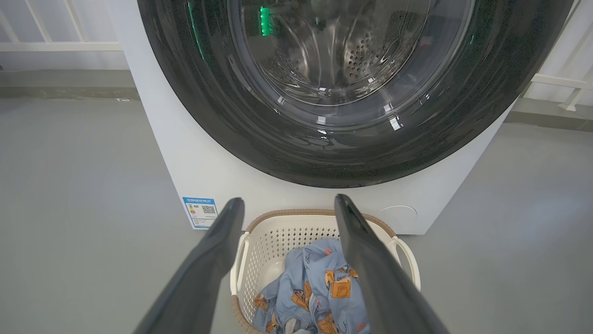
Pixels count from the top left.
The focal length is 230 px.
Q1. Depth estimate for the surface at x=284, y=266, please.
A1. Roughly 0.501 m.

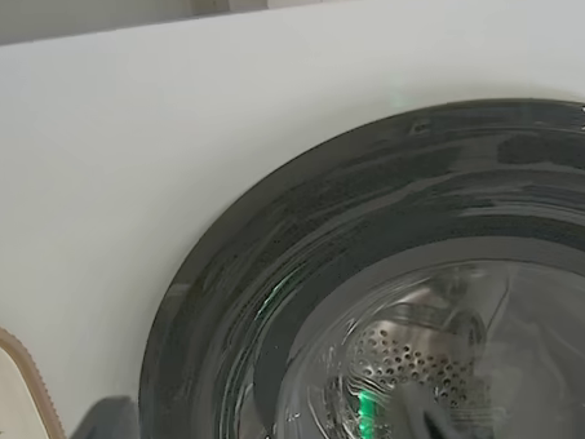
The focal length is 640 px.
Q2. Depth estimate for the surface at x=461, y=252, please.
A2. Roughly 0.382 m.

